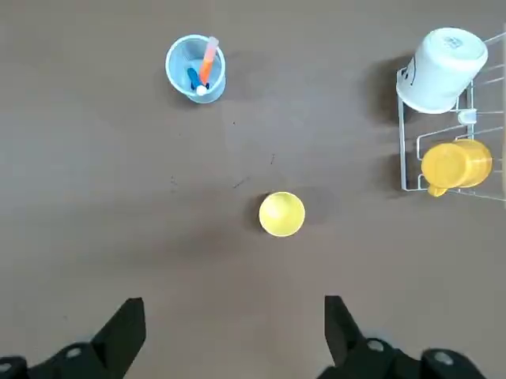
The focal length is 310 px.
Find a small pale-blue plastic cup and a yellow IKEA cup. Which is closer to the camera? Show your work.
Small pale-blue plastic cup: pixel (185, 54), depth ~ 49.1 cm
Yellow IKEA cup: pixel (461, 162), depth ~ 42.2 cm
Compare the depths: 42.2 < 49.1
Closer to the camera: yellow IKEA cup
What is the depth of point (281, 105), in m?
0.565
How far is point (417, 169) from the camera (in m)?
0.578
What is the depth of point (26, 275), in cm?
60.6
